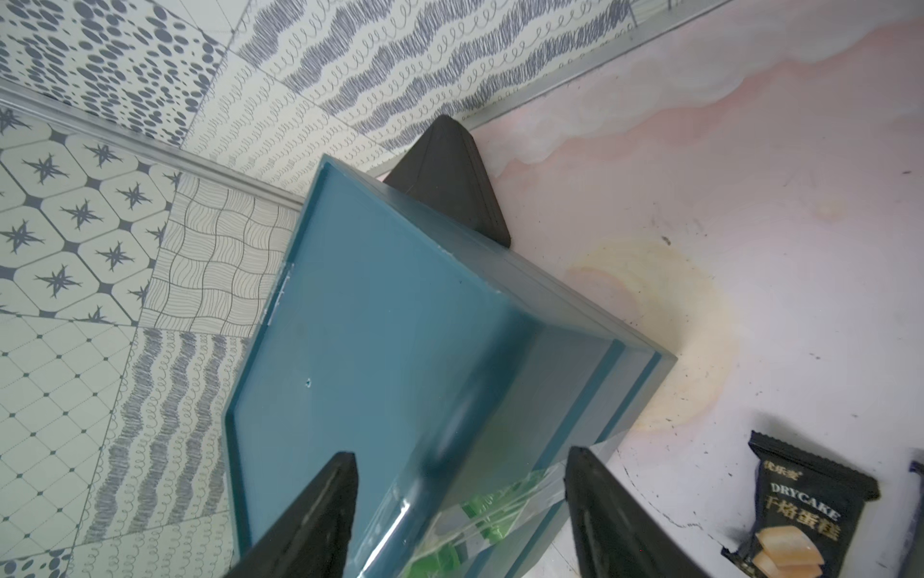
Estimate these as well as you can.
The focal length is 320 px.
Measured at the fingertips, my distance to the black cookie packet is 22.8 centimeters.
